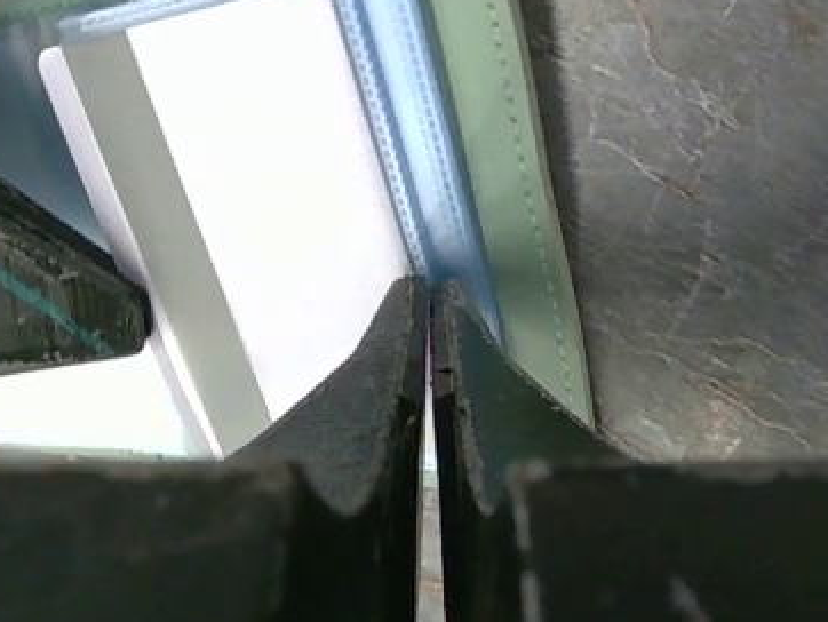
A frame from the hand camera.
Input: Would you say the white credit card at pixel (248, 181) is less than 6 centimetres from the gripper's fingertips?
1. Yes
2. No
Output: 1. Yes
